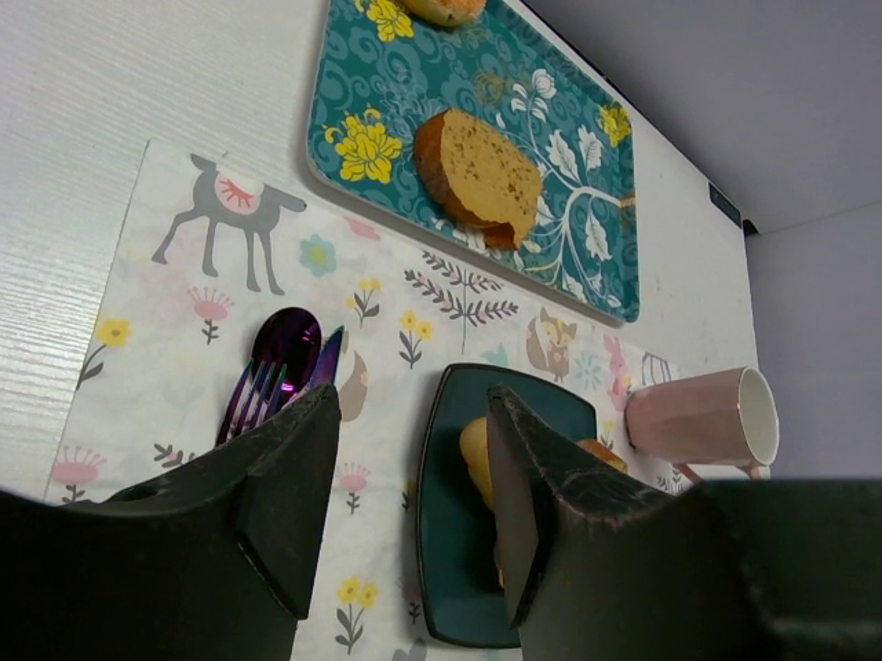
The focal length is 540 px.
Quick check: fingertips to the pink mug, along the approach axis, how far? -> ~15.0 cm
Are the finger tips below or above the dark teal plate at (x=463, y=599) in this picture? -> above
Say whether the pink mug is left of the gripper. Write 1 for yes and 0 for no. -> 0
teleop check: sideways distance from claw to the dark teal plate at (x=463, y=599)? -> right: 2.6 cm
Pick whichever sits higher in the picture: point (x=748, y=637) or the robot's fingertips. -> the robot's fingertips
